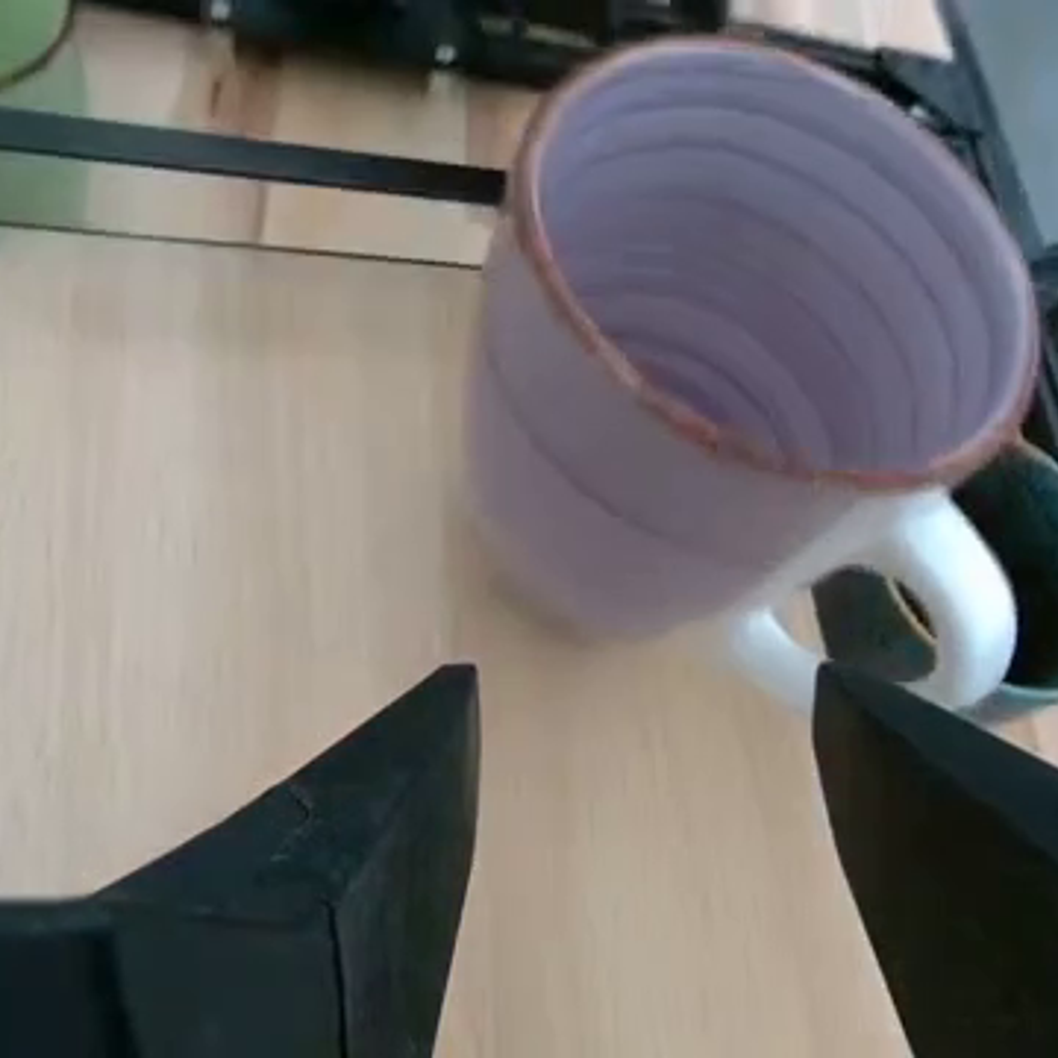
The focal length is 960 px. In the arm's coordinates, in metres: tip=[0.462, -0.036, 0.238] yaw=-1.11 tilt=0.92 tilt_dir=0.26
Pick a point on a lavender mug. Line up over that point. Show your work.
Lavender mug: at (739, 336)
Going straight down, the gripper lands at: (494, 872)
Offset right in the picture ≈ 0.036 m
Offset up in the picture ≈ 0.099 m
Picture right, in the arm's axes = (cos(yaw), sin(yaw)) = (cos(-1.11), sin(-1.11)) = (0.445, -0.896)
Picture up, in the arm's axes = (-sin(yaw), cos(yaw)) = (0.896, 0.445)
Move = offset right × picture right + offset up × picture up = 0.036 × (0.445, -0.896) + 0.099 × (0.896, 0.445) = (0.105, 0.012) m
New position = tip + move = (0.462, -0.036) + (0.105, 0.012) = (0.567, -0.024) m
Distance to move = √(0.105² + 0.012²) = 0.106 m
Lined up before the move (within 0.02 m)? 0.106 ≥ 0.02, so no
